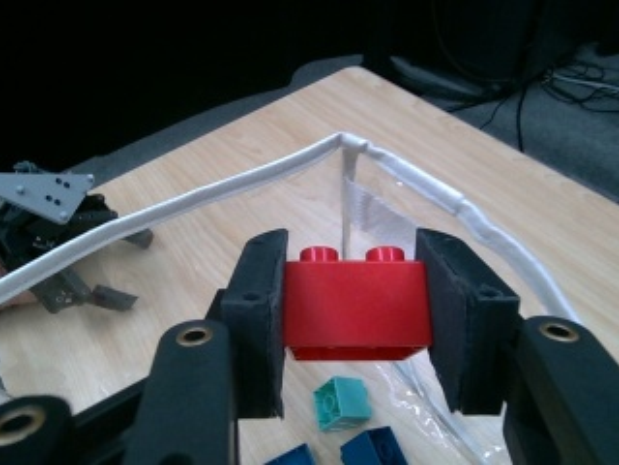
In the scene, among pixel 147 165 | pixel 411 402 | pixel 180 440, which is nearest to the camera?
pixel 180 440

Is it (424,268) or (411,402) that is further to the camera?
(411,402)

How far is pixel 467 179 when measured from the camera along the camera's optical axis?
500 millimetres

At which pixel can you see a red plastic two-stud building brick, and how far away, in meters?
(356, 309), 0.092 meters

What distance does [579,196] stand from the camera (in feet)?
1.54

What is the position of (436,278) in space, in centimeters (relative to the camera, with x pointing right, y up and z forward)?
(2.7, -1.0, 8.8)

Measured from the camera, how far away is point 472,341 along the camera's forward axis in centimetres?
7.2

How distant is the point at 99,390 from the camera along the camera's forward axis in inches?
14.38

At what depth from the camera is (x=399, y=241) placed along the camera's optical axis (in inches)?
10.06

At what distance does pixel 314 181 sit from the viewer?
517 millimetres

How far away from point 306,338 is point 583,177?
62.95 inches

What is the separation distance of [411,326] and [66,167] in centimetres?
146.2

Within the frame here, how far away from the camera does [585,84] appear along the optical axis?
5.641 ft

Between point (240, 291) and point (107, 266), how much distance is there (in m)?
0.43

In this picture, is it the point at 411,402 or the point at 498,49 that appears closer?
the point at 411,402

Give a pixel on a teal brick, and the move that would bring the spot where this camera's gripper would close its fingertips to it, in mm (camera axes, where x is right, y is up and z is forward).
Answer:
(341, 403), offset (13, -121, 200)

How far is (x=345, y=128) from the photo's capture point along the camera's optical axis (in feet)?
1.91

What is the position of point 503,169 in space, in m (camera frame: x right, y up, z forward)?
(0.236, 0.076, 0.506)

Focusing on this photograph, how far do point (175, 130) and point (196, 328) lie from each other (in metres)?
1.54
